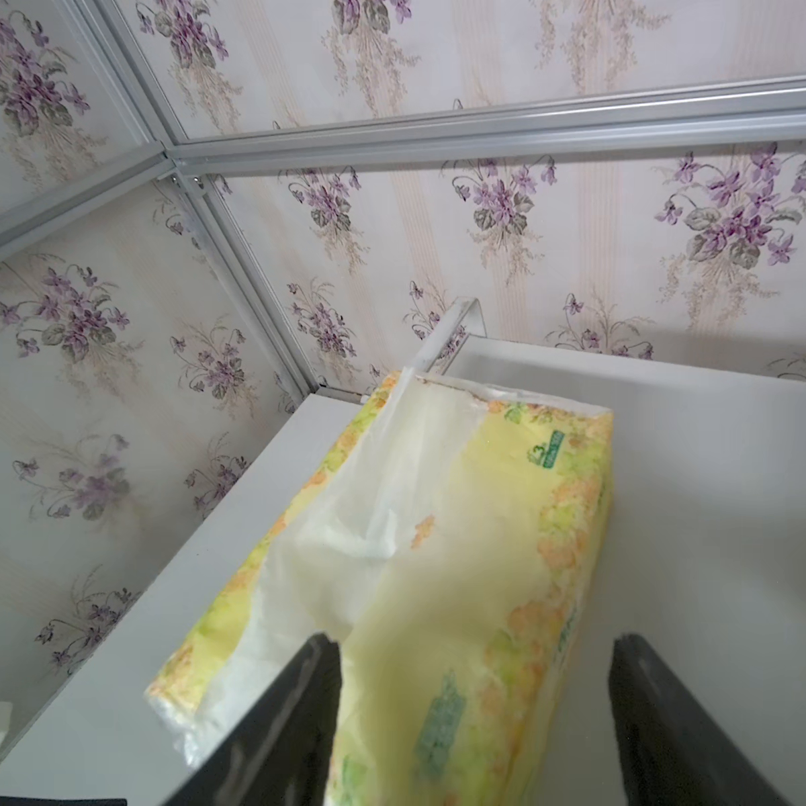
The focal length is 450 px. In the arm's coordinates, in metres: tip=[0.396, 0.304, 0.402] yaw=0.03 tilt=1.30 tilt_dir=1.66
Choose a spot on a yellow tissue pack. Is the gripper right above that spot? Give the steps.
Yellow tissue pack: pixel (480, 502)
Going straight down, the gripper lands at: (509, 738)
Error right in the picture ≈ 0.000 m
Error up in the picture ≈ 0.047 m
Picture right, in the arm's axes = (cos(yaw), sin(yaw)) = (cos(0.03), sin(0.03)) = (1.000, 0.030)
Picture up, in the arm's axes = (-sin(yaw), cos(yaw)) = (-0.030, 1.000)
Move = error right · picture right + error up · picture up = 0.000 · (1.000, 0.030) + 0.047 · (-0.030, 1.000) = (-0.001, 0.047) m
New position = tip + move = (0.396, 0.304) + (-0.001, 0.047) = (0.395, 0.351) m
Distance to move = √((-0.001)² + 0.047²) = 0.047 m
Lined up (within 0.02 m)? 0.047 ≥ 0.02, so no
